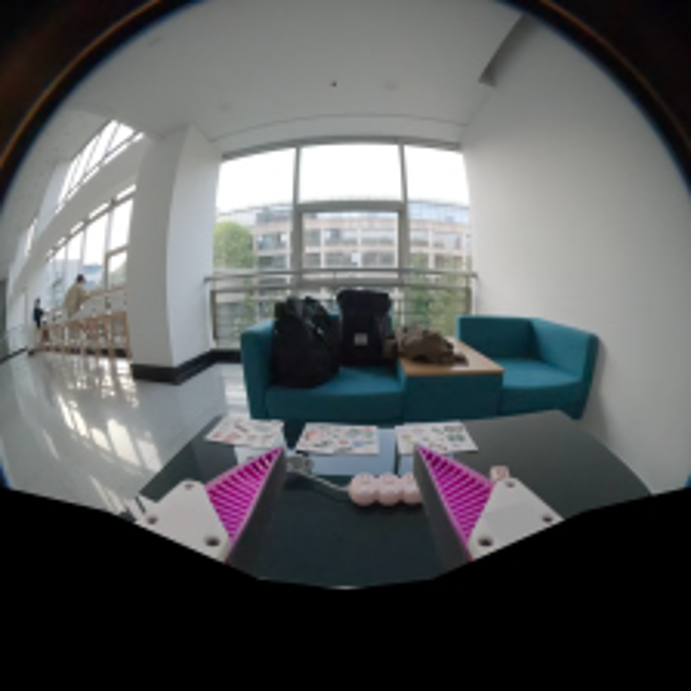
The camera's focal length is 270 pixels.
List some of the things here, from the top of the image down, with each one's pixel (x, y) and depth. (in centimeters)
- black backpack: [365, 313], 150.9 cm
- black backpack: [306, 337], 112.4 cm
- brown bag: [417, 343], 115.3 cm
- teal sofa: [547, 365], 133.2 cm
- wooden side table: [464, 390], 105.2 cm
- teal sofa: [353, 393], 109.8 cm
- sticker sheet: [229, 430], 71.5 cm
- sticker sheet: [436, 436], 68.1 cm
- sticker sheet: [319, 436], 70.6 cm
- small pink object: [498, 473], 45.7 cm
- pink ball object: [365, 488], 45.1 cm
- pink ball object: [390, 488], 44.4 cm
- pink ball object: [411, 492], 43.3 cm

